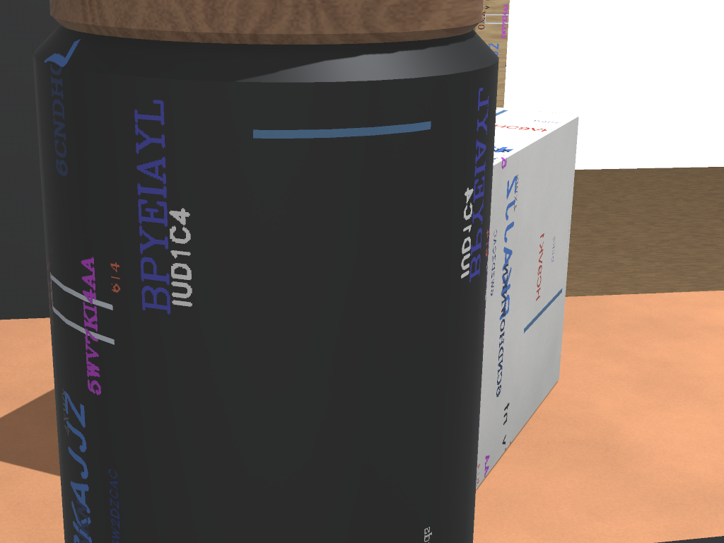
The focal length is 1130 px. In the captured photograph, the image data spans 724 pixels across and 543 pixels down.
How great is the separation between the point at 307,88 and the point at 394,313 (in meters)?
0.042

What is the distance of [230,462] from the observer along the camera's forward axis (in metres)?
0.193

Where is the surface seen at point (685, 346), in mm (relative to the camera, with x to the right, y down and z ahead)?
(120, 28, 420)

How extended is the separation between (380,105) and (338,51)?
11 mm

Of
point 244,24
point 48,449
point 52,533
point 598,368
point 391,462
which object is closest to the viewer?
point 244,24

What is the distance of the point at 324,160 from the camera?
18.0 centimetres

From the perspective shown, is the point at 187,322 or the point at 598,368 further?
the point at 598,368

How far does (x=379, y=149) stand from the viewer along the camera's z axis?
183mm

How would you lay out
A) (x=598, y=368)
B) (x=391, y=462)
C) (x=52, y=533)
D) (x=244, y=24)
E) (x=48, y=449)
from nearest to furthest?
(x=244, y=24)
(x=391, y=462)
(x=52, y=533)
(x=48, y=449)
(x=598, y=368)

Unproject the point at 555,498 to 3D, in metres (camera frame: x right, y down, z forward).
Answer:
(0.052, 0.061, 0.306)

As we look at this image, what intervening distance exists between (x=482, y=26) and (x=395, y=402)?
2.066 m

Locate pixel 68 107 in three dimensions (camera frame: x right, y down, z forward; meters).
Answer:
(-0.049, -0.027, 0.189)

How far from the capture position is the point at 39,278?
187.8 cm

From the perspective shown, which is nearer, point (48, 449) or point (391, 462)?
point (391, 462)

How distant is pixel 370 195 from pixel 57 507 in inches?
6.19

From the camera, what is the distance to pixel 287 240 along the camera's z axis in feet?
0.598

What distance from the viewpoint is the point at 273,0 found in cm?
17.4

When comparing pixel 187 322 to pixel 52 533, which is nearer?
pixel 187 322

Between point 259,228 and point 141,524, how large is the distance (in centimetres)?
6.1

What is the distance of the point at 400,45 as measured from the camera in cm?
18.5

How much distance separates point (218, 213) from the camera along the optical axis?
0.593 ft

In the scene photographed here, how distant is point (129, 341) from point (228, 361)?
0.060 ft

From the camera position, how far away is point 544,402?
1.207 ft
